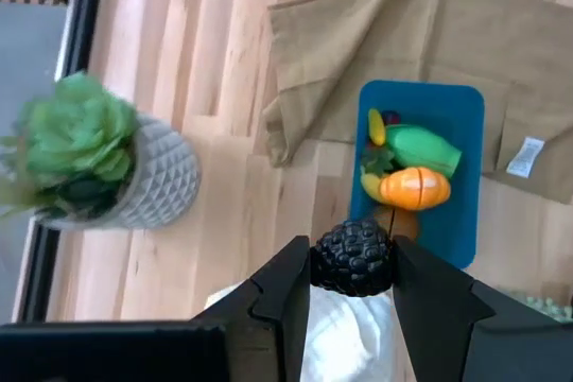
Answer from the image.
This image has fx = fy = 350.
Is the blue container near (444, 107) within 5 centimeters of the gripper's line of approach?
no
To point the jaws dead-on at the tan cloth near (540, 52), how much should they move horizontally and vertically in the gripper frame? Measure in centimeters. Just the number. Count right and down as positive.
(+24.9, -7.6)
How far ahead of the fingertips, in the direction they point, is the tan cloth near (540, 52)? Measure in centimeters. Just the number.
34.9
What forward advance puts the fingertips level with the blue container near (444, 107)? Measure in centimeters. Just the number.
29.2
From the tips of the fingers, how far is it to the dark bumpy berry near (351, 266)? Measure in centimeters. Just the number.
1.0
